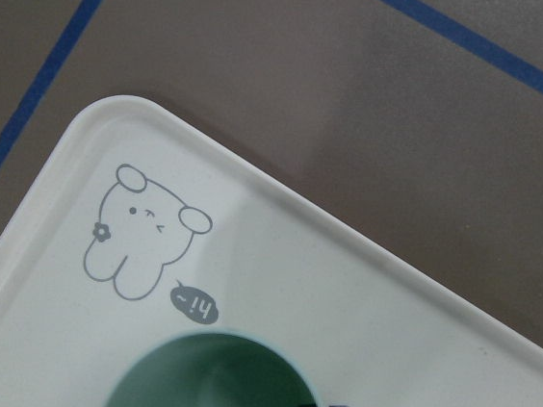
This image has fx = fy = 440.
### What's the range from the camera to pixel [158, 354]?
Approx. 184 mm

### What's the range from the camera to pixel [407, 201]?
Approx. 232 mm

### What's the range from the camera to pixel [504, 193]?
Approx. 227 mm

### What's the range from the camera to pixel [540, 366]?
Approx. 223 mm

### What's the range from the camera to pixel [14, 39]?
Approx. 250 mm

### What's the range from the camera to pixel [457, 66]?
Approx. 228 mm

### Give me the range from the camera to pixel [411, 84].
Approx. 230 mm

